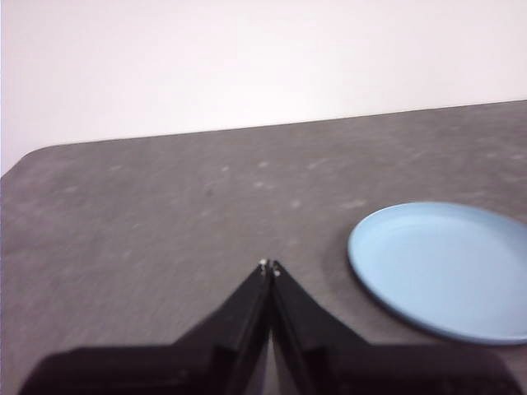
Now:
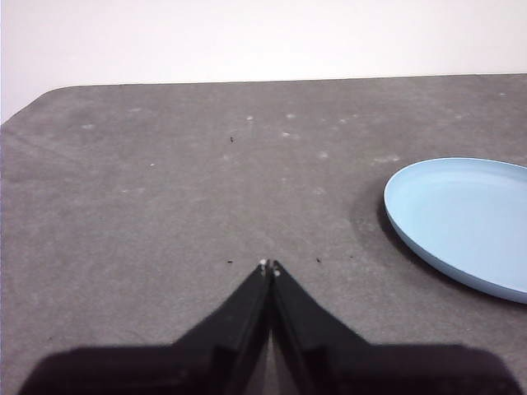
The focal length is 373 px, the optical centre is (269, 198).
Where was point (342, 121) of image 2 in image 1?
[312, 166]
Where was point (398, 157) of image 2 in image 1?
[364, 201]
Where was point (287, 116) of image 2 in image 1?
[260, 164]
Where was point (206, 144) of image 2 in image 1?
[186, 200]
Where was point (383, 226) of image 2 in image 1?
[351, 274]
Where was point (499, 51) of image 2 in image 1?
[451, 87]
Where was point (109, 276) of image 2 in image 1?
hidden
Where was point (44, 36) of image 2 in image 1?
[23, 101]
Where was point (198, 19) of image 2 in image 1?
[172, 77]
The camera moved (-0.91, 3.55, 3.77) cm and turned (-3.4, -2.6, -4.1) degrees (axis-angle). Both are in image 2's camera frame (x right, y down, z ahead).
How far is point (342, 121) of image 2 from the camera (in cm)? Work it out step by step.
Match in image 1: (312, 166)
Lens distortion: small
Corrected for the turn = (312, 166) rotated by (3.4, 2.6, 4.1) degrees = (333, 147)
Parallax in y = 147 - 121 = 26 px
Pixels from centre = 147 - 198 = -51 px
Depth = (focal length · move down - pixels from centre · move ahead) / parallax = (373 · 3.55 - (-51) · 3.77) / 26 = (1324.15 - (-192.27)) / 26 = 1516.42 / 26 = 58.3 cm
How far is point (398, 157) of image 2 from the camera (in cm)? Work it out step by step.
Match in image 1: (364, 201)
Lens distortion: small
Corrected for the turn = (364, 201) rotated by (3.4, 2.6, 4.1) degrees = (383, 186)
Parallax in y = 186 - 157 = 29 px
Pixels from centre = 186 - 198 = -12 px
Depth = (focal length · move down - pixels from centre · move ahead) / parallax = (373 · 3.55 - (-12) · 3.77) / 29 = (1324.15 - (-45.24)) / 29 = 1369.39 / 29 = 47.2 cm
